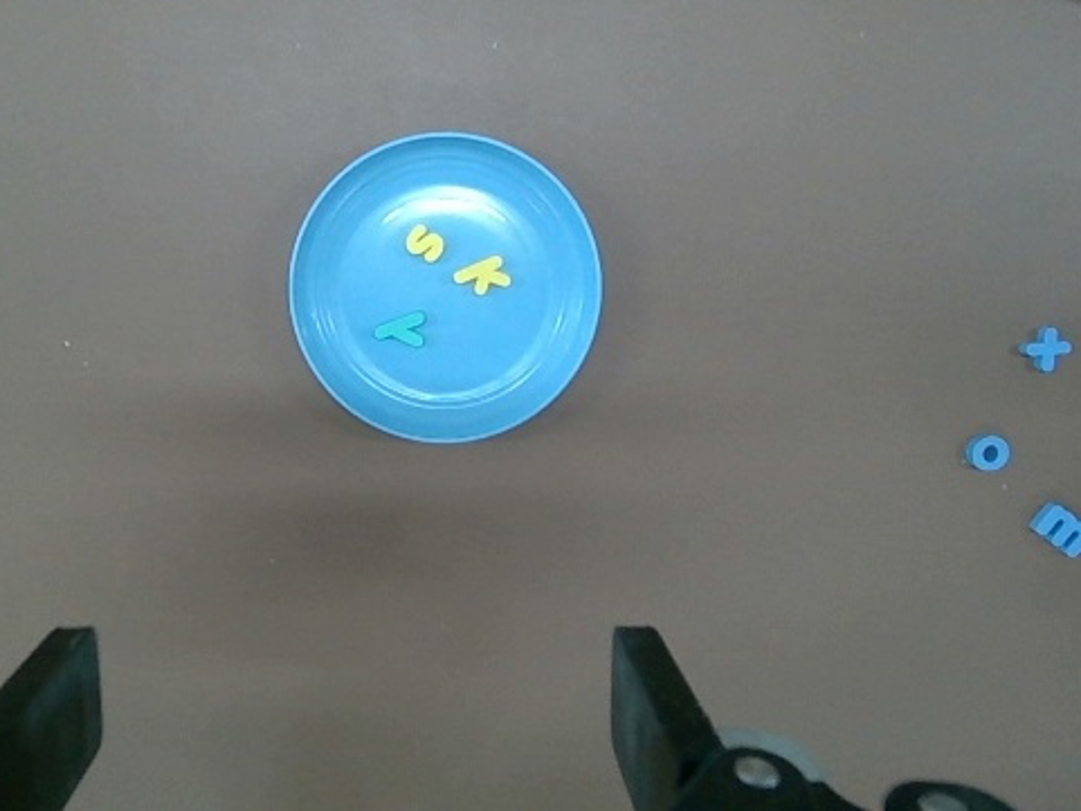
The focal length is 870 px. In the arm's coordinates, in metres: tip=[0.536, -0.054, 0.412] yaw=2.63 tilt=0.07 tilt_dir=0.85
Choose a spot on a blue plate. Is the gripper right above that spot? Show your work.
Blue plate: pixel (443, 286)
Spot straight below the gripper: (407, 315)
Error right in the picture ≈ 0.024 m
Error up in the picture ≈ 0.018 m
Picture right, in the arm's axes = (cos(yaw), sin(yaw)) = (cos(2.63), sin(2.63)) = (-0.872, 0.490)
Picture up, in the arm's axes = (-sin(yaw), cos(yaw)) = (-0.490, -0.872)
Move = error right × picture right + error up × picture up = 0.024 × (-0.872, 0.490) + 0.018 × (-0.490, -0.872) = (-0.030, -0.004) m
Goal = tip + move = (0.536, -0.054) + (-0.030, -0.004) = (0.506, -0.058) m
Length of the move = √((-0.030)² + (-0.004)²) = 0.030 m
Lined up (within 0.02 m)? 0.030 ≥ 0.02, so no
